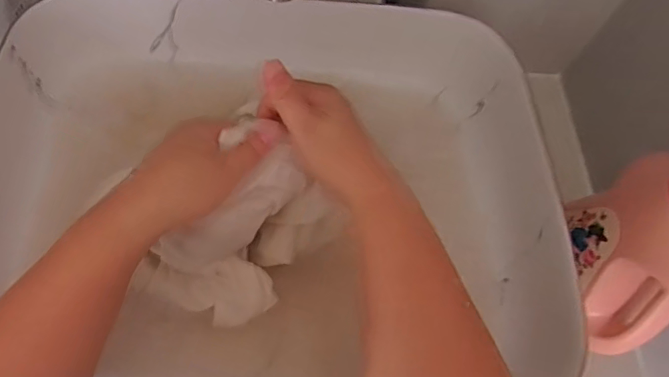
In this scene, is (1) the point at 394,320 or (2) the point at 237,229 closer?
(1) the point at 394,320

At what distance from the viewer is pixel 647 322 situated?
44.7cm

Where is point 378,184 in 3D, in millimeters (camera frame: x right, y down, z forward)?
(28, -3, 344)

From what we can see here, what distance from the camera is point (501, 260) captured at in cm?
50.1

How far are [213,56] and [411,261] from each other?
359 millimetres

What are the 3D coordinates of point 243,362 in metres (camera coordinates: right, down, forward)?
(-0.080, 0.152, 0.433)

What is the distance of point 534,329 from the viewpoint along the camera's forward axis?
0.441 meters

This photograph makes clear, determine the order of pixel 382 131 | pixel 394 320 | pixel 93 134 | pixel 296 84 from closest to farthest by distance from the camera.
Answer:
1. pixel 394 320
2. pixel 296 84
3. pixel 93 134
4. pixel 382 131

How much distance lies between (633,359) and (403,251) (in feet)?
1.185

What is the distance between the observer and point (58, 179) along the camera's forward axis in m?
0.476

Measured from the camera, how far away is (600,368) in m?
0.577

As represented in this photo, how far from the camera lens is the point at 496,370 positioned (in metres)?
0.311

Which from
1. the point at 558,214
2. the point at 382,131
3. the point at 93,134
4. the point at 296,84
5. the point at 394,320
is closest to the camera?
the point at 394,320

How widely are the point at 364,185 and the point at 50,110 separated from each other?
0.346 meters

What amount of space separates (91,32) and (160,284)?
279mm

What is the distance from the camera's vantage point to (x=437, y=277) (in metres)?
0.327

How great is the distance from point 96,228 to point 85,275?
0.096 ft

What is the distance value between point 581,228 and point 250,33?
387 mm

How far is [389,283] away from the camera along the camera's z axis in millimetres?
328

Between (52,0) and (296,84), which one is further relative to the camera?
(52,0)

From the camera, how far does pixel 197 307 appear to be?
1.410 ft

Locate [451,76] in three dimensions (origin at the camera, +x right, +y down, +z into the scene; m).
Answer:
(0.125, -0.122, 0.580)
